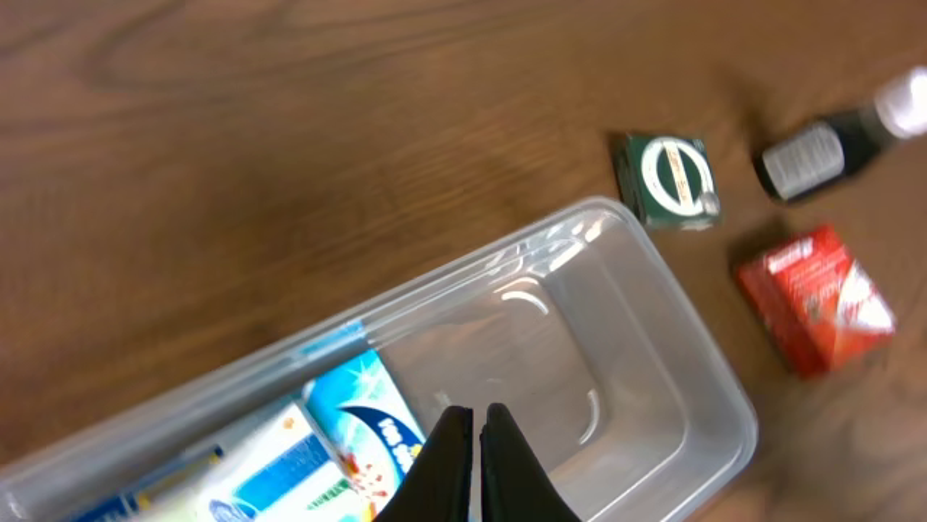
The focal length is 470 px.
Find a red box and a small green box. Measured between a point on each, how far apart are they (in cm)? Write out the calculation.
Red box: at (808, 289), depth: about 30.4 cm
Small green box: at (664, 174), depth: about 31.4 cm
Gap in the image plane: about 11.9 cm
Depth gap = 31.4 - 30.4 = 1.0 cm
Straight-line distance = sqrt(gap in the image plane^2 + depth gap^2) = sqrt(11.9^2 + 1.0^2) = 11.9 cm
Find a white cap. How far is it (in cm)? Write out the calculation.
Position in the image: (903, 94)
Opposite edges: (900, 77), (900, 138)
Apparent size = 138 - 77 = 61 px
True size: about 3.6 cm
Distance from the camera = focal length * true size / apparent size = 470 * 3.6 / 61 = 27.7 cm
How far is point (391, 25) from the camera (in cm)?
33.6
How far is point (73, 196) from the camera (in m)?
0.258
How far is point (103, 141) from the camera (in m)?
0.270
